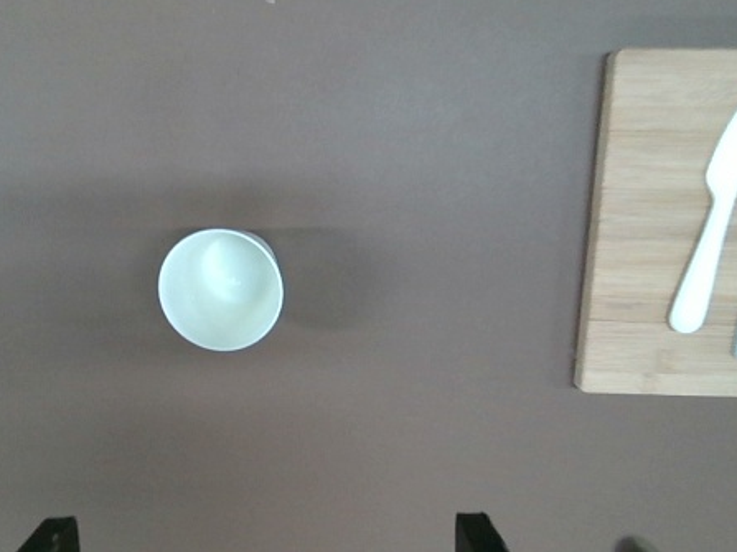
[request] Estimate the distance from the camera to the point at (x=729, y=453). In centimeters, please. Just the number.
[reply] 50.3
[request] Give the depth of the point at (x=27, y=325) relative to the camera. In centimeters, please. Just the number.
[reply] 46.1
[request] distance camera the point at (x=671, y=83)
In centimeters, please. Just the number.
[reply] 44.0
[request] the depth at the point at (x=18, y=154), in centimeters? Just the number.
[reply] 43.9
[request] What's the depth of the point at (x=513, y=285) in this frame, in centimeters? Just the number.
[reply] 47.4
[request] Give me the direct distance from the point at (x=513, y=285) to the point at (x=526, y=485). In centimeters, please. Just the number.
[reply] 15.8
[request] Work out how far the point at (x=320, y=360) is from the camera's viewpoint. In centimeters, please. Just the number.
[reply] 47.7
